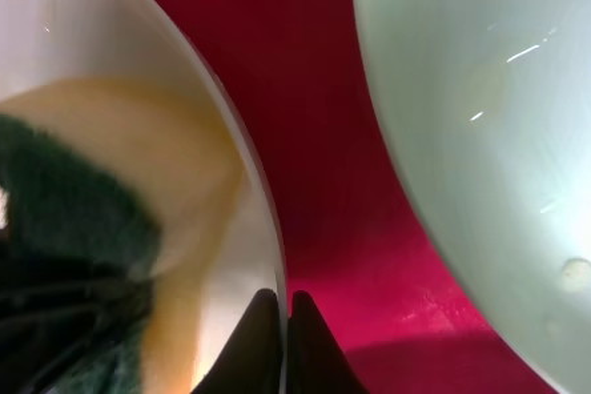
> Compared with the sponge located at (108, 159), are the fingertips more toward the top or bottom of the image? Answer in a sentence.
The fingertips are nearer the bottom of the image than the sponge located at (108, 159).
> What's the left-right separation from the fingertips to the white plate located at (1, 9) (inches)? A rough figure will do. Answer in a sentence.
The lateral move that lines the hand up with the white plate located at (1, 9) is 3 inches left.
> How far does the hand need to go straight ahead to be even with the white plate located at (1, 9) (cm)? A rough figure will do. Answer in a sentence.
Counting only the direction the gripper points, the white plate located at (1, 9) is ahead of the jaw tips by 5 centimetres.
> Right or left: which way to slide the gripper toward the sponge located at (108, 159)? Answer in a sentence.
For alignment with the sponge located at (108, 159), the direction of travel is left.
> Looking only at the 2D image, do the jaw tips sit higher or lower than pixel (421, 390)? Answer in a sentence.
In the 2D image, the jaw tips appear higher than pixel (421, 390).
